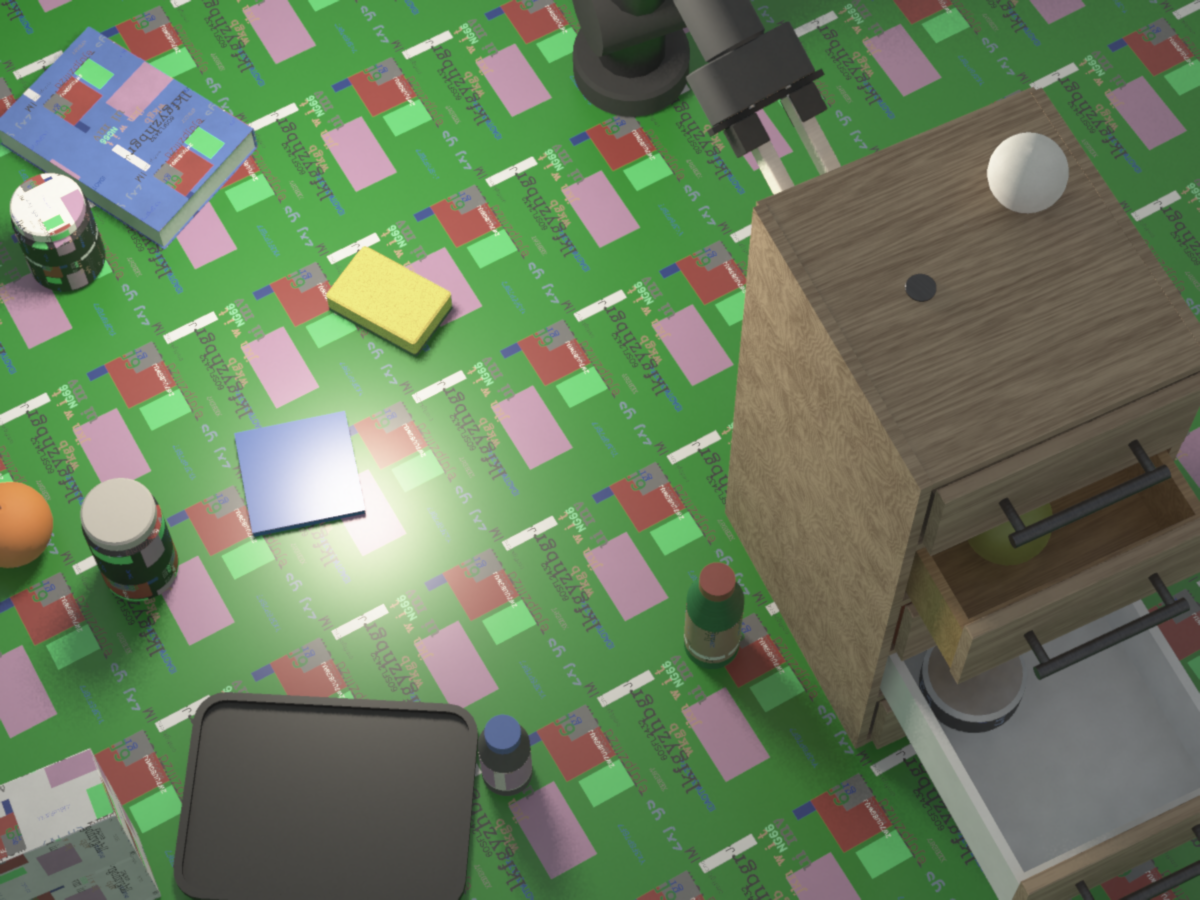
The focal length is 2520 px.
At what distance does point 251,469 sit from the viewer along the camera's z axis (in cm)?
228.7

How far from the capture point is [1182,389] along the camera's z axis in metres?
1.75

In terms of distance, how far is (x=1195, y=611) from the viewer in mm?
2230

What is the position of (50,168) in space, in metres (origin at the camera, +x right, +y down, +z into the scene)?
(-0.529, -0.271, 2.426)

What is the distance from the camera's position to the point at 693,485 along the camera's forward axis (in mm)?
2288

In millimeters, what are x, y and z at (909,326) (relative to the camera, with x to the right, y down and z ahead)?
(217, -87, 1766)

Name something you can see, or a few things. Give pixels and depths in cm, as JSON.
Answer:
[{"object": "sponge", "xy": [389, 301], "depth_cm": 234.1}, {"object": "bottle", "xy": [714, 617], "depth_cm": 211.3}]

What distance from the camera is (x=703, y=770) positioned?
2.17m

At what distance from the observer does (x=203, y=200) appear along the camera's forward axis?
2.42 metres

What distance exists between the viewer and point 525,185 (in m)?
2.43

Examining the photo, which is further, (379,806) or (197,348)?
(197,348)

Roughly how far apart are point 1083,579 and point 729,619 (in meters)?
0.40

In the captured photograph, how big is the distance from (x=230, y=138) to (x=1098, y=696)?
97.7 centimetres

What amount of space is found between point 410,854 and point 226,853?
6.14 inches

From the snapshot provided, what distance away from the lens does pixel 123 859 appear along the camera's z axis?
201.1cm

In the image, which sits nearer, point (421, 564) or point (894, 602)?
point (894, 602)

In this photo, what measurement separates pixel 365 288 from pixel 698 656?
47.6 cm

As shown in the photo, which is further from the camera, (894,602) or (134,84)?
(134,84)
